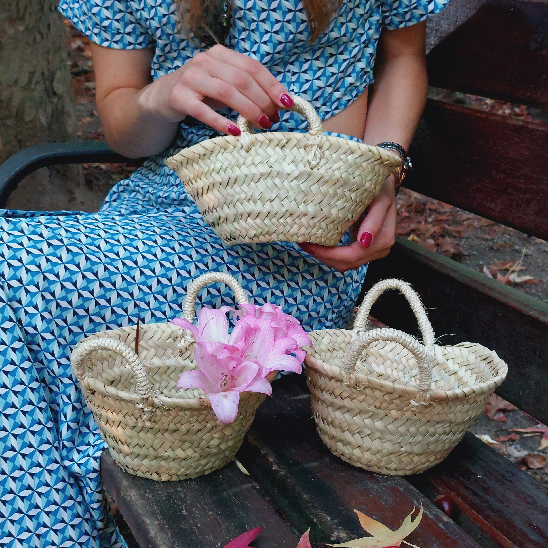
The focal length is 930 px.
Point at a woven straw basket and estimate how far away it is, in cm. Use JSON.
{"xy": [282, 182], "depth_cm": 78.4}
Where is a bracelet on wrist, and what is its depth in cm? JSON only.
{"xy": [404, 162], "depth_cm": 94.6}
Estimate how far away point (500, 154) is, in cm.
98.3
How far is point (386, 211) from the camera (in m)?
0.892
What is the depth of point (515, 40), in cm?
96.1
